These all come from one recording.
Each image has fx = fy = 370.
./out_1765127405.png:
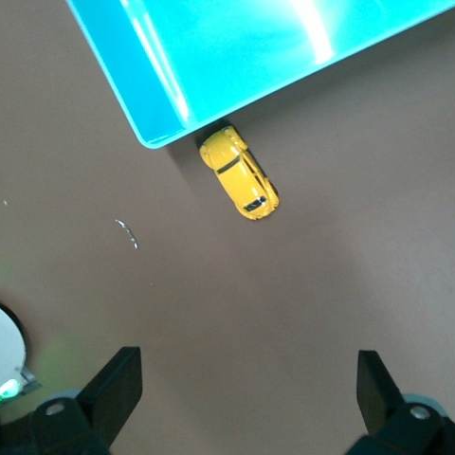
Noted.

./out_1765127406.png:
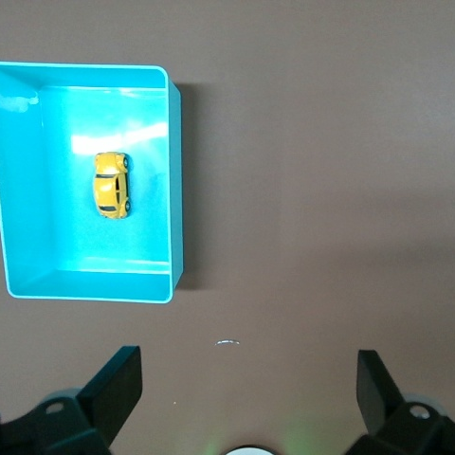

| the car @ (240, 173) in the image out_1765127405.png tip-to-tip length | 4 inches |
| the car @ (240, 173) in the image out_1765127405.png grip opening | 2 inches |
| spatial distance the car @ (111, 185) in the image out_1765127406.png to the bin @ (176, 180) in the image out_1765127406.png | 4 inches |
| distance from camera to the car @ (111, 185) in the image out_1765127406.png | 22 inches |
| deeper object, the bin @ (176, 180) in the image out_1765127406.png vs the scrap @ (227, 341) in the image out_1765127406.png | the scrap |
